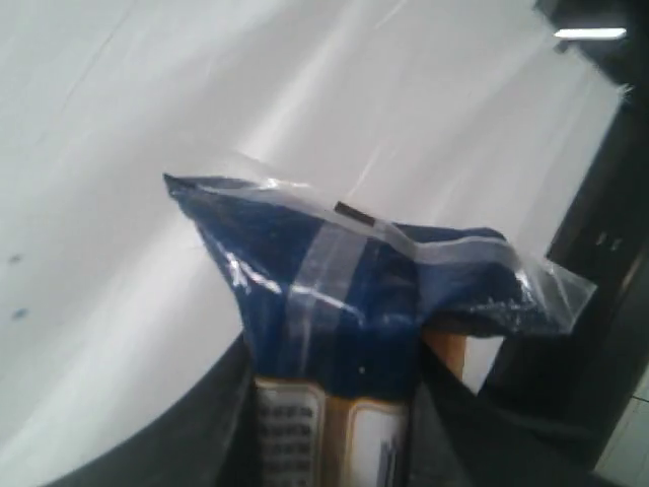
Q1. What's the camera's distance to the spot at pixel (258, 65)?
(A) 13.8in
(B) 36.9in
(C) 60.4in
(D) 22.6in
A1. (D)

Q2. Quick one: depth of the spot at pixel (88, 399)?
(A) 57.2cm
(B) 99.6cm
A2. (A)

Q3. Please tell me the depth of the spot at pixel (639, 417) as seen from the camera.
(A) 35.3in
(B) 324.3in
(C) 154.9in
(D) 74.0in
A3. (D)

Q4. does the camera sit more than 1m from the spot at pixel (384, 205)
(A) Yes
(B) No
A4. (B)

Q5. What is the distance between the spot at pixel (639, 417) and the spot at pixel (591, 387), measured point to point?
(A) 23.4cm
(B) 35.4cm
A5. (A)

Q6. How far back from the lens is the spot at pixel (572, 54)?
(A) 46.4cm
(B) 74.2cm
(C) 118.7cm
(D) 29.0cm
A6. (B)

